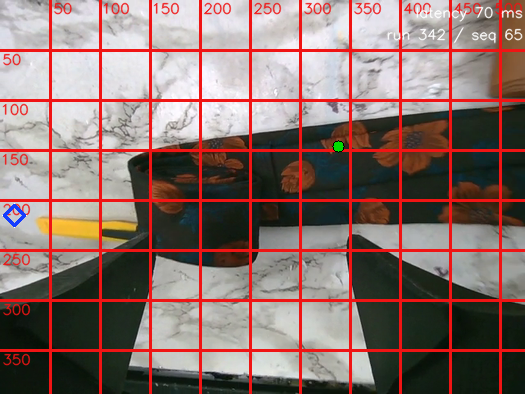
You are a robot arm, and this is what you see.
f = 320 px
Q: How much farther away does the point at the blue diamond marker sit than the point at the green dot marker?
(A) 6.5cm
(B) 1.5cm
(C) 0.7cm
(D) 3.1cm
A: (A)
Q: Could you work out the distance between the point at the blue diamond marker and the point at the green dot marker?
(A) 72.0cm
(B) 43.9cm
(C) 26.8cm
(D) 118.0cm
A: (C)
